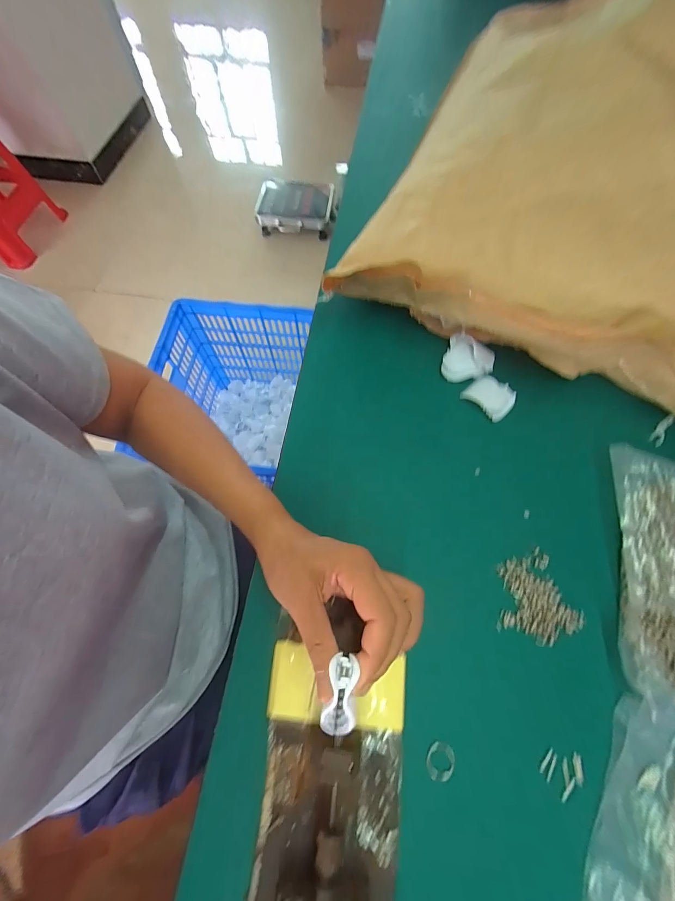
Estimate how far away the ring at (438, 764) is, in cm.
26.1
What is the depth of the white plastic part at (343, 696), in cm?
20.6
